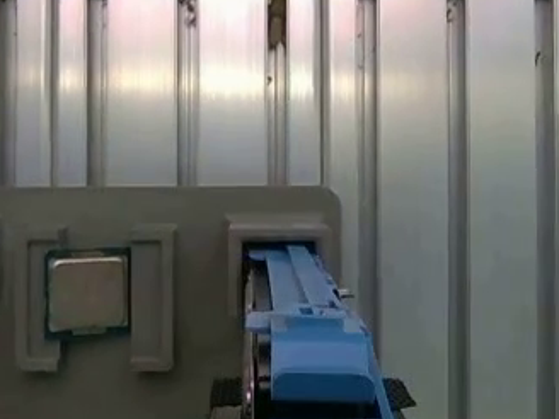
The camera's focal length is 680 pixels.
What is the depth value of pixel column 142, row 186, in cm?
Close to 29.5 cm.
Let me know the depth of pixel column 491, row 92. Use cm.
30.2 cm, roughly.
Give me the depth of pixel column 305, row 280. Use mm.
Pixel column 305, row 280 sits about 183 mm away.
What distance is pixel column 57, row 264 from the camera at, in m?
That's 0.278 m.
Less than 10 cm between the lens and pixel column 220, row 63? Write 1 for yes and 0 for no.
0
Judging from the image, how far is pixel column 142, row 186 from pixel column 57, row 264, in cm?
4.9 cm or so.
